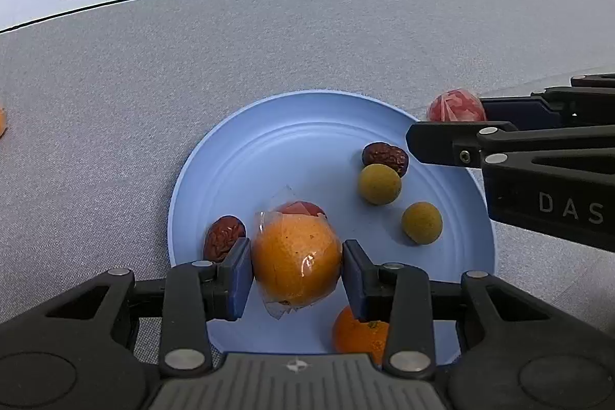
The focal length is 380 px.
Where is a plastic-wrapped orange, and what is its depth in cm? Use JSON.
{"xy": [296, 259], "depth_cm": 13.0}
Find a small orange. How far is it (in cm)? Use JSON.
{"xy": [358, 331], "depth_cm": 17.7}
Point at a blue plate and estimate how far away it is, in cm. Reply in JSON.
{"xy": [280, 151], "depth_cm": 25.6}
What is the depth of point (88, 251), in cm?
20.1
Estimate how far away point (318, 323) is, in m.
0.198
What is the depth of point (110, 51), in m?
0.293
